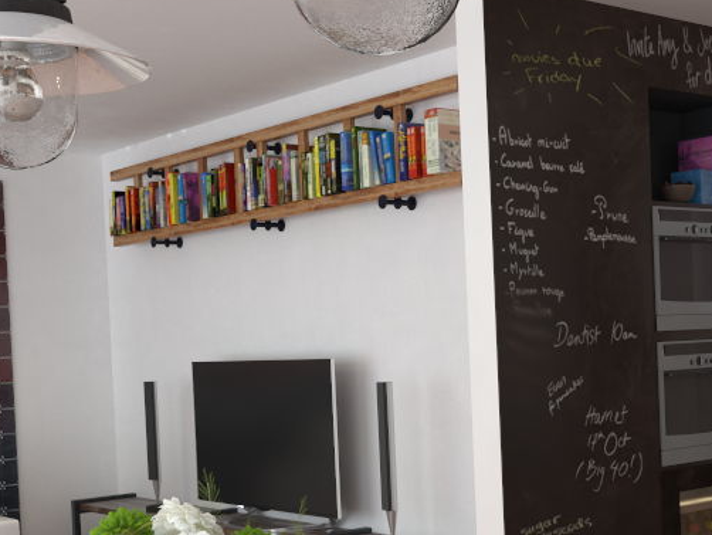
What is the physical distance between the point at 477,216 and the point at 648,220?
783 mm

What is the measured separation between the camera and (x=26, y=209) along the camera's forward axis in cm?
741

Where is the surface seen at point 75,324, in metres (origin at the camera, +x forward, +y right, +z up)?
(7.53, -1.63, -0.34)

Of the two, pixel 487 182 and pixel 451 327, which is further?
pixel 451 327

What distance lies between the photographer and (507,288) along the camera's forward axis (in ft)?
13.6

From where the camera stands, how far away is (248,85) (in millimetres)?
5808

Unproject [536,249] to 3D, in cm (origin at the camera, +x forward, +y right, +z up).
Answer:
(424, 61, 6)

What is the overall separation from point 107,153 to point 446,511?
3.52m

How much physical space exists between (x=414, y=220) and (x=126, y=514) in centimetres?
394

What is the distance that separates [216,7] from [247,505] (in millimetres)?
2562

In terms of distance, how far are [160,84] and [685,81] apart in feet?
7.60

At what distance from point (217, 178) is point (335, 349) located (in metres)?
1.12

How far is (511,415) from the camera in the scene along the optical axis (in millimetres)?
4120

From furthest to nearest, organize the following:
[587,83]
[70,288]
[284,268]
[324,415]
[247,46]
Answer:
1. [70,288]
2. [284,268]
3. [324,415]
4. [247,46]
5. [587,83]

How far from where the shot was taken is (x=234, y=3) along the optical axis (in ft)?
14.5

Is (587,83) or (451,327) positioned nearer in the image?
(587,83)

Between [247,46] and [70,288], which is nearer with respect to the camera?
[247,46]

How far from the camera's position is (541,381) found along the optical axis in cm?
421

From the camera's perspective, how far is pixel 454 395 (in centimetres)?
511

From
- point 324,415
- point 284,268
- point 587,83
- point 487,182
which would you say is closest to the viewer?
point 487,182

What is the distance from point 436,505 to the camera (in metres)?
5.20

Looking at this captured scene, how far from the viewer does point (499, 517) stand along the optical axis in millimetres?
4094

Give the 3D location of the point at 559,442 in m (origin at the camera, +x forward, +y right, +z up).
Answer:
(4.25, 0.70, -0.60)
